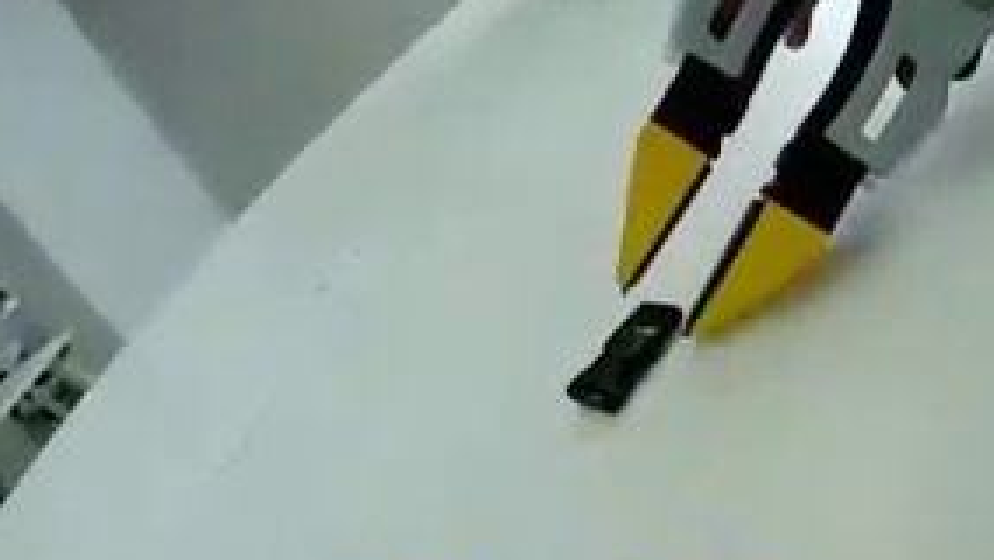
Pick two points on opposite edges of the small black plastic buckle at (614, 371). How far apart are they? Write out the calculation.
Actual size ≈ 4.4 cm
Opposite edges: (585, 407), (670, 305)
Size in pixels = √((670 - 585)² + (407 - 305)²) = 133 px
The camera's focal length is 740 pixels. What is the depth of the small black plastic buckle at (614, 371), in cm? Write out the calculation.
Depth = focal length · actual size / size in pixels = 740 · 4.4 / 133 = 24.5 cm
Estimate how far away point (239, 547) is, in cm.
29.4
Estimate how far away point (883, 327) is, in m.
0.179
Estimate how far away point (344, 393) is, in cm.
35.5
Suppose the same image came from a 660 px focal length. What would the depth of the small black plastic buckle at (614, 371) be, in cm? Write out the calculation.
Depth = focal length · actual size / size in pixels = 660 · 4.4 / 133 = 21.8 cm
